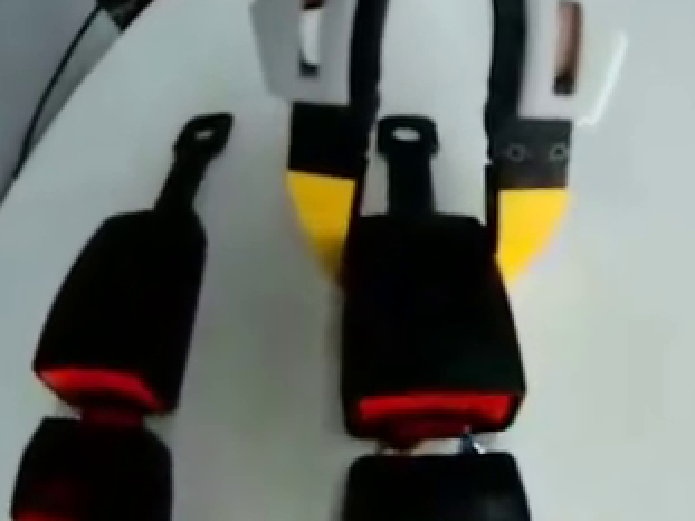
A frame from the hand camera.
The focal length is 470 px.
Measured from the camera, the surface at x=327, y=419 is 14.6 cm away.
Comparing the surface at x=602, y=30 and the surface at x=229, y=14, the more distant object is the surface at x=229, y=14.
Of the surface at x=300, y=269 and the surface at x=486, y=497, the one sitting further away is the surface at x=300, y=269.
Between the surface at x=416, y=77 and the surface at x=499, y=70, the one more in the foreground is the surface at x=499, y=70.
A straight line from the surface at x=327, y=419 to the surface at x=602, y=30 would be 13.9 cm long.
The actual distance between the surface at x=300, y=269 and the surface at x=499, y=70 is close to 10.3 cm.
